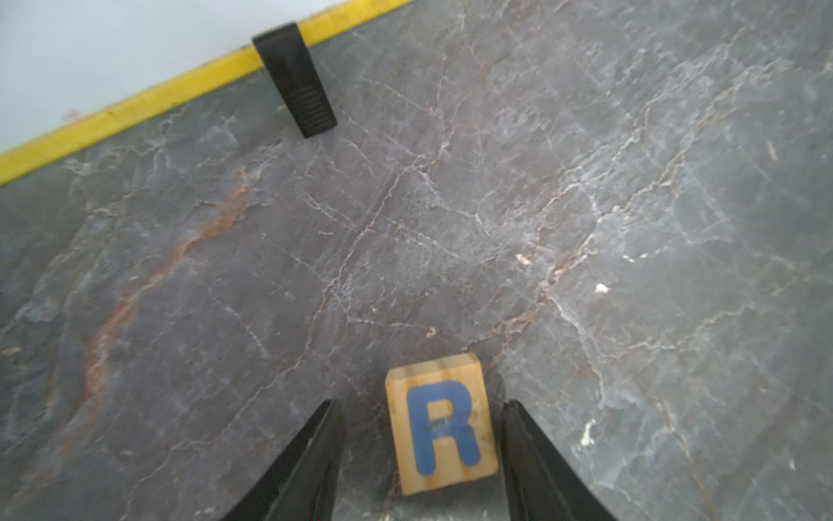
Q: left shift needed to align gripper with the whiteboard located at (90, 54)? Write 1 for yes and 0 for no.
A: 1
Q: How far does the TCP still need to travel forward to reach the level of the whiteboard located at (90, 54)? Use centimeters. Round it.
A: 2 cm
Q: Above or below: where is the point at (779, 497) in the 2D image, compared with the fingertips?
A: below
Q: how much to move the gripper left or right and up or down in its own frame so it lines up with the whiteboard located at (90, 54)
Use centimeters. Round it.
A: 8 cm left, 10 cm up
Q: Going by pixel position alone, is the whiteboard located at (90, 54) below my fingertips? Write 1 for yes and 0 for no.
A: 0
